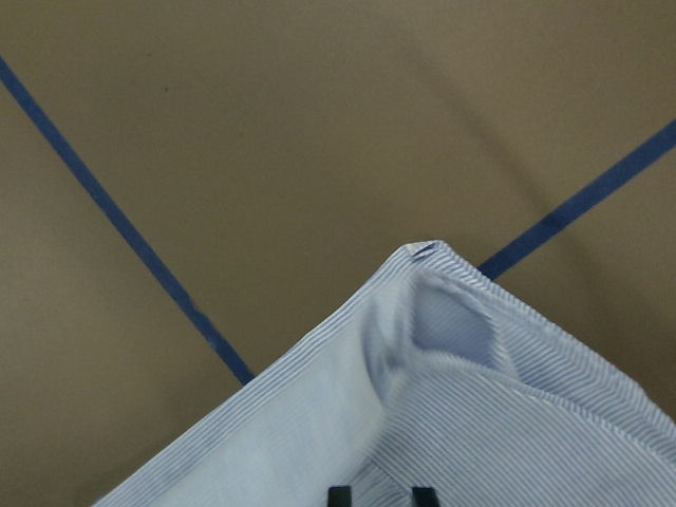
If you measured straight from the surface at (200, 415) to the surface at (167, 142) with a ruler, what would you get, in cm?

16 cm

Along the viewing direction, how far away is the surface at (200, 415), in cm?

29 cm

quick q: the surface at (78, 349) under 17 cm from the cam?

no

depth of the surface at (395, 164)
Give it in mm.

247 mm

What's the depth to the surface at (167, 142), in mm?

275 mm

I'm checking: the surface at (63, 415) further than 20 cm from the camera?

yes

